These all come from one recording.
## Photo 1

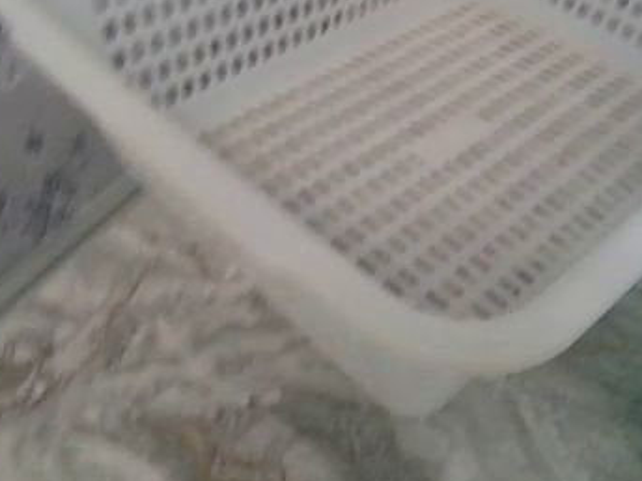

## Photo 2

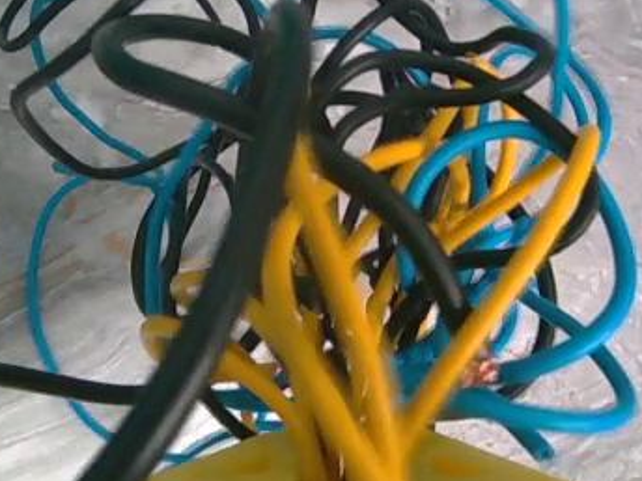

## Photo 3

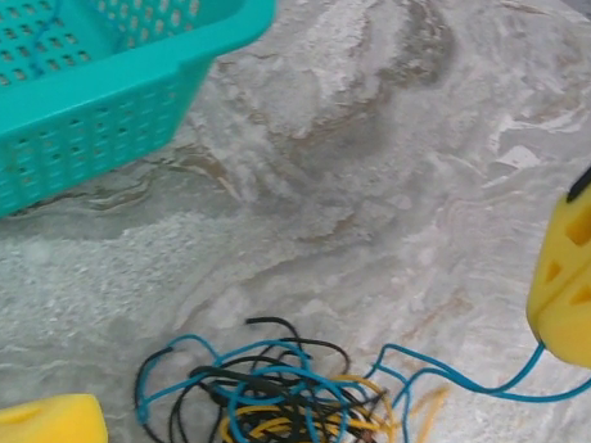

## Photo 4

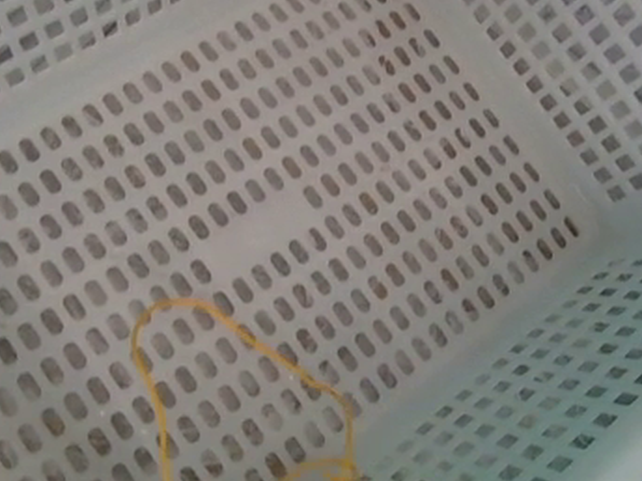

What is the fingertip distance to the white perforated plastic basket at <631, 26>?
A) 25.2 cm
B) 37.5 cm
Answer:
A
